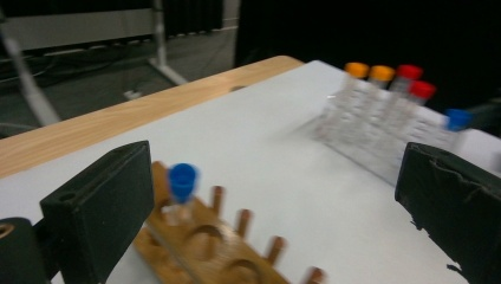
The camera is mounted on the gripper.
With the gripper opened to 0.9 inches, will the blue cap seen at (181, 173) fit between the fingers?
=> yep
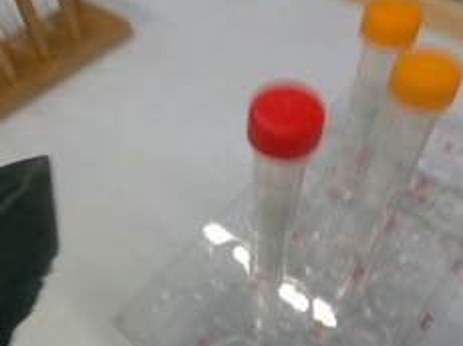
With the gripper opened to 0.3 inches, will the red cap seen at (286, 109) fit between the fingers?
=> nope
